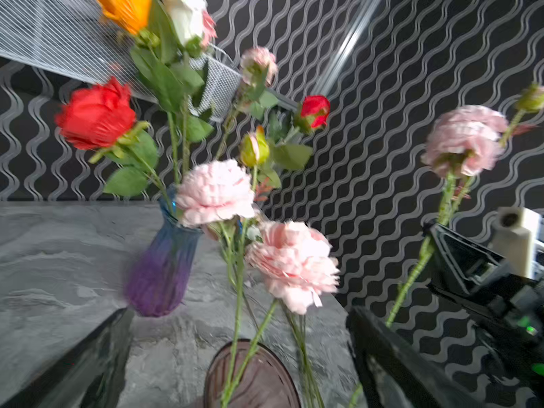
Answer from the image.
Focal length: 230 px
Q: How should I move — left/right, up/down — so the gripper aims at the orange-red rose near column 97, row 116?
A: Left 14.3 cm, then up 5.0 cm
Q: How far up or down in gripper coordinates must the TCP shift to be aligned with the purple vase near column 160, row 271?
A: Down 19.9 cm
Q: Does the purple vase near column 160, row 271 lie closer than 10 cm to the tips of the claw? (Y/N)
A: N
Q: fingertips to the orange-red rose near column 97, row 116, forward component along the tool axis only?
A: 16.8 cm
